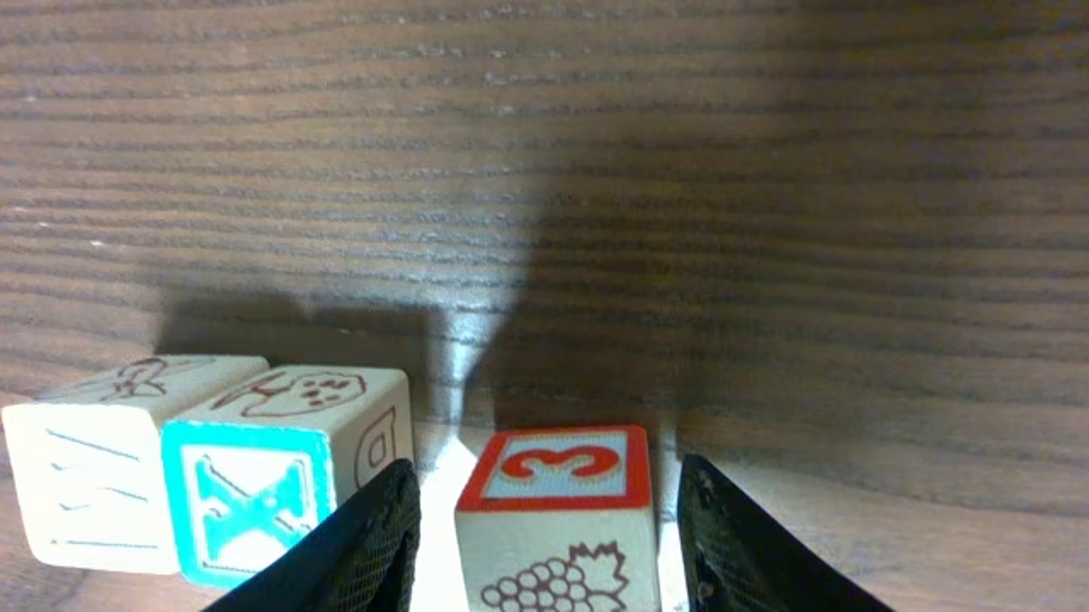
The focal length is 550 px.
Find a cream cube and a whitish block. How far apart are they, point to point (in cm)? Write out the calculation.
Cream cube: at (281, 444), depth ≈ 8.4 cm
Whitish block: at (553, 504), depth ≈ 8.1 cm
Difference across the image ≈ 4.2 cm
Depth difference = 8.4 − 8.1 = 0.3 cm
Distance = √(difference across the image² + depth difference²) = √(4.2² + 0.3²) = 4.2 cm
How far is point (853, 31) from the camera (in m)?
0.087
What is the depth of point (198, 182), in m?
0.112
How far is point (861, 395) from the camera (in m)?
0.097
